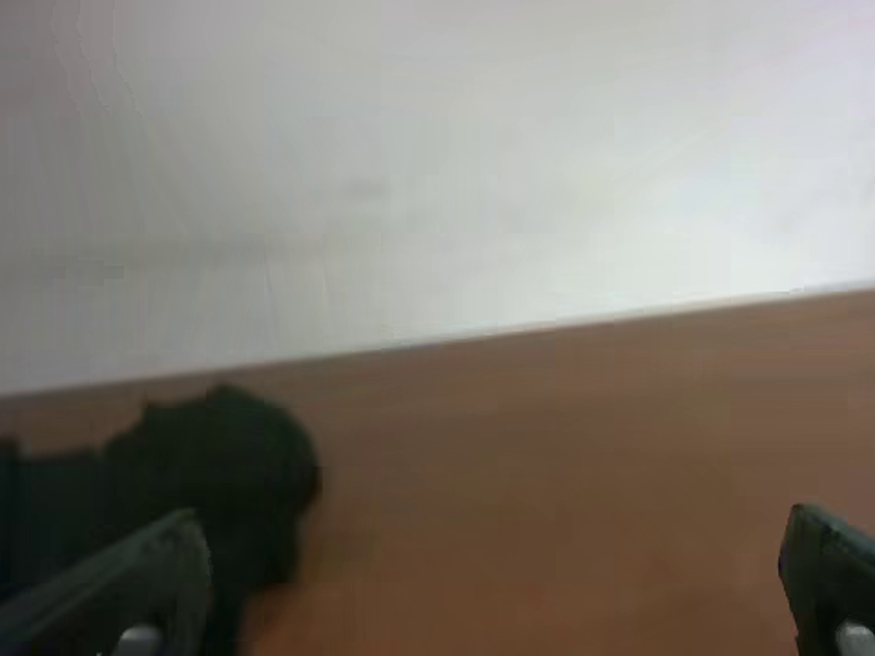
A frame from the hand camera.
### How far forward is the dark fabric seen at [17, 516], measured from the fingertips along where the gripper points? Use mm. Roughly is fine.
149

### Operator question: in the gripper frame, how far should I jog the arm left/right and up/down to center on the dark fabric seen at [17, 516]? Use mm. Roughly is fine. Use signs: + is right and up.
(-239, -140)

